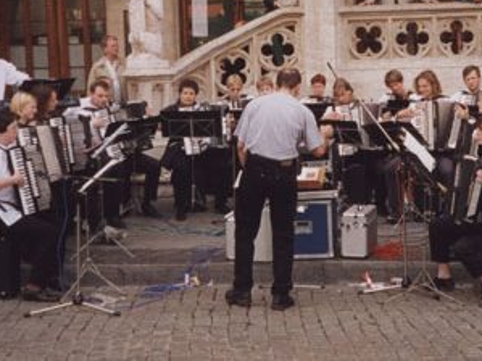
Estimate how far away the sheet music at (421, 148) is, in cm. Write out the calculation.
Opposite edges: (404, 135), (435, 167)
Real span ≈ 38.8 cm
Apparent span = √((435 − 404)² + (167 − 135)²) = 45 px
Focal length ≈ 1000 px
Distance from the camera = focal length × real span ÷ apparent span = 1000 × 38.8 ÷ 45 = 862.2 cm
